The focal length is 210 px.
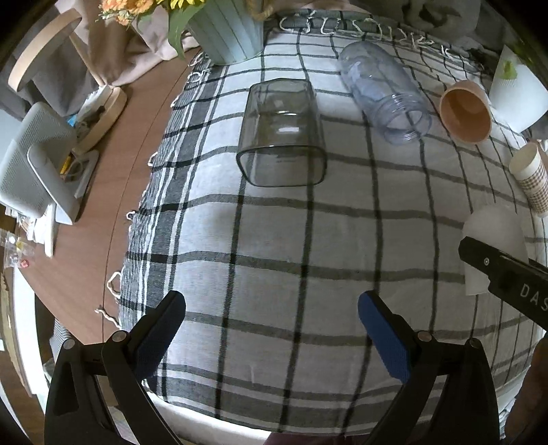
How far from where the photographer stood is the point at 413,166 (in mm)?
168

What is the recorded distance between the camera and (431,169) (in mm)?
163

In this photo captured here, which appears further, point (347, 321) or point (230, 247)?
point (230, 247)

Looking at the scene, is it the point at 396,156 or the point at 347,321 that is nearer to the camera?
the point at 347,321

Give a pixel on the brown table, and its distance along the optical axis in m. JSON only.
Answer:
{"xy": [136, 136], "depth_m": 0.256}

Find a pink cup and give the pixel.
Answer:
[466, 111]

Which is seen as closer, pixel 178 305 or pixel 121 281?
pixel 178 305

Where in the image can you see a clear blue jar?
(384, 92)

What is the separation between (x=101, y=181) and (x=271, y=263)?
300 mm

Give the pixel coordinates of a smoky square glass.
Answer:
(282, 129)

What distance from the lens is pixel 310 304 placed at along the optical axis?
0.506ft

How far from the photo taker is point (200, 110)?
0.760 ft

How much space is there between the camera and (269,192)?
18.4cm

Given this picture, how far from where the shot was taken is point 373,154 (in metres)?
0.178

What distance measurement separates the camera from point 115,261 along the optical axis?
0.659 feet

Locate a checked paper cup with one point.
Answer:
(530,178)

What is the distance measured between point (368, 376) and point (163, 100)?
17.79 inches

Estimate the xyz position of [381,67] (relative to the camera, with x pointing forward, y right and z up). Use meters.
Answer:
(0.137, 0.107, 0.161)

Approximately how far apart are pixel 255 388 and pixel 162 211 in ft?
0.627

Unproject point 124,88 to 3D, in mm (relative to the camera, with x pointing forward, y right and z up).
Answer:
(338, -371, 363)

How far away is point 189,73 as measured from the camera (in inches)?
11.09

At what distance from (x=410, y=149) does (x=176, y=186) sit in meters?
0.251
